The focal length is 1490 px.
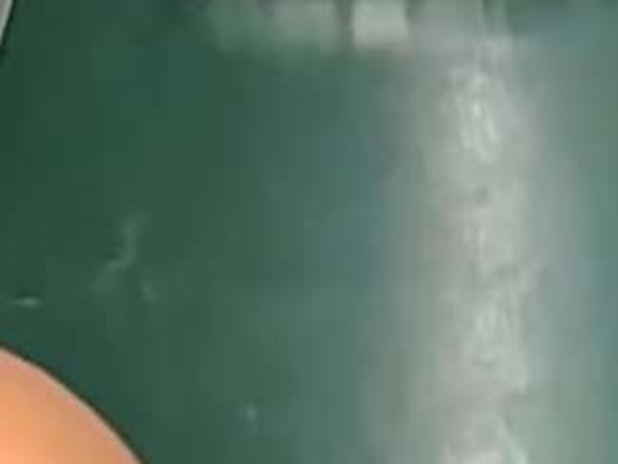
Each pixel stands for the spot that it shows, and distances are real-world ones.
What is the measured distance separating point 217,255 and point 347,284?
0.124 ft

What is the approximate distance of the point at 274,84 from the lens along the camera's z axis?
478mm

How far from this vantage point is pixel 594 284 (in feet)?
1.361

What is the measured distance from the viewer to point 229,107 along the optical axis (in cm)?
47.0

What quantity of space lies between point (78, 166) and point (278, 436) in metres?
0.115

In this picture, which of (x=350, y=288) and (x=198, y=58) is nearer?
(x=350, y=288)

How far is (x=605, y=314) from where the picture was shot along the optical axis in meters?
0.408

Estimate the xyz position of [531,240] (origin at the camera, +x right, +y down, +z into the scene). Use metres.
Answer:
(0.064, 0.002, 0.425)

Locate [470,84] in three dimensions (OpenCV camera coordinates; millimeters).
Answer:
(51, -46, 468)

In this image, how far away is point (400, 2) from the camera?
0.499 m

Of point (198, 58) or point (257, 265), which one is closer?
point (257, 265)

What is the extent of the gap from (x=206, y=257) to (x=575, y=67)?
13.4 centimetres

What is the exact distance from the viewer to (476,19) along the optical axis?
19.35 inches

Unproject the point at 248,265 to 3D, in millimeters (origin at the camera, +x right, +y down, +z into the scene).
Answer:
(-17, 9, 422)

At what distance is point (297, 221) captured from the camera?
43.2 centimetres

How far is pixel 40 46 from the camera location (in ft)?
1.638

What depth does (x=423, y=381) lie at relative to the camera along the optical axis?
398 millimetres

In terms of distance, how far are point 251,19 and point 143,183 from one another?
0.272 ft

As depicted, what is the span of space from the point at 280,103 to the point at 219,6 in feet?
0.166

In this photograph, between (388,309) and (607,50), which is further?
(607,50)

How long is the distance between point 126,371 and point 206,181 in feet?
0.227
